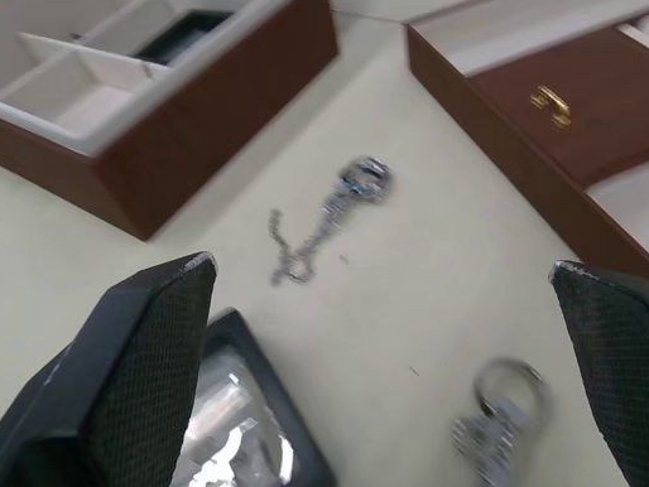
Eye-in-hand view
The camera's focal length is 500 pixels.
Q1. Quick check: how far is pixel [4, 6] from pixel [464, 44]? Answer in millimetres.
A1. 309 mm

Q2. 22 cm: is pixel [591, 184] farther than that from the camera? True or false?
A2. false

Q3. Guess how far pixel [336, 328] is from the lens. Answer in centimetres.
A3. 18.4 cm

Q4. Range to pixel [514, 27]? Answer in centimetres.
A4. 26.5 cm

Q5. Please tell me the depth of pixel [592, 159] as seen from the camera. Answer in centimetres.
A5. 17.3 cm

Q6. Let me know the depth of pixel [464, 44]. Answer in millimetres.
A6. 265 mm

